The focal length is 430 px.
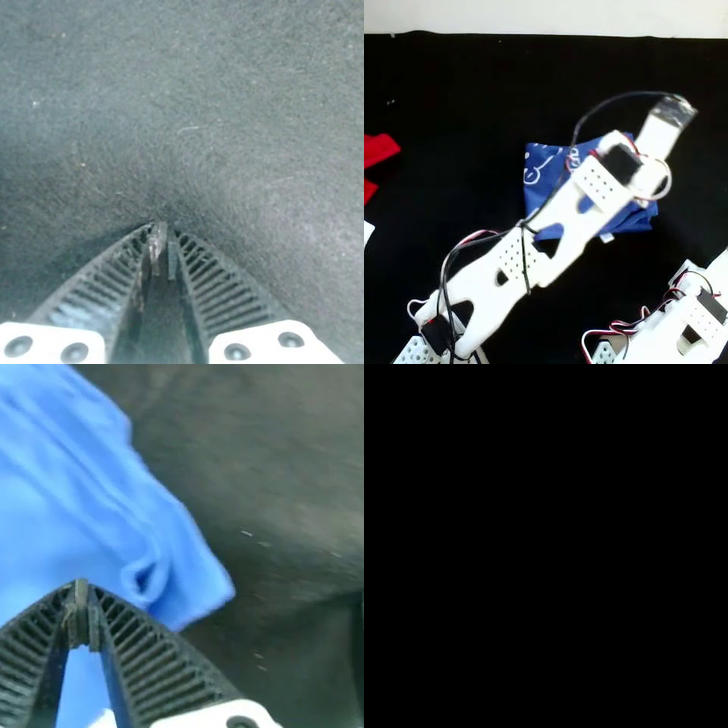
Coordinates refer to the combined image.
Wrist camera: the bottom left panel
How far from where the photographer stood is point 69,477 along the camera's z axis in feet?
0.566

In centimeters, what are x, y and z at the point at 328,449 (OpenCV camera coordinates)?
(5.9, -3.9, 18.3)

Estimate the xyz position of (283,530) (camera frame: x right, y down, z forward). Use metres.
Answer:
(0.041, -0.006, 0.182)

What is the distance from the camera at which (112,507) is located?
170 millimetres

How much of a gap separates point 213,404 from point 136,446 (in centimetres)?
3.7

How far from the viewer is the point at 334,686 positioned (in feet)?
0.604

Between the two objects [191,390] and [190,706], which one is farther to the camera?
[191,390]

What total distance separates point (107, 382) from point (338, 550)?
0.120 m

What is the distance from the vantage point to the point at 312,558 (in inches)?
7.17

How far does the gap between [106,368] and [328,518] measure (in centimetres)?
11.4

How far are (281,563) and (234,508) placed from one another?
0.030 metres

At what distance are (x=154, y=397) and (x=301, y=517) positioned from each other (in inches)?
3.15

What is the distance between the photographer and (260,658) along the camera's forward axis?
0.185 m

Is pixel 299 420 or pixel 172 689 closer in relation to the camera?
pixel 172 689

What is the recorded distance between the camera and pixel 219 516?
18.3 centimetres

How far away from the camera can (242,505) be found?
0.183 m

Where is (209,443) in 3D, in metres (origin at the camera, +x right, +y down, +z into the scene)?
(0.012, -0.043, 0.184)

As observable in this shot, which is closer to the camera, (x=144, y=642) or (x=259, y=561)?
(x=144, y=642)

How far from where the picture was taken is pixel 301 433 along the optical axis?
18.3 centimetres

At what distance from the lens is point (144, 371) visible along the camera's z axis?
185mm

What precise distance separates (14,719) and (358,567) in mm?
147
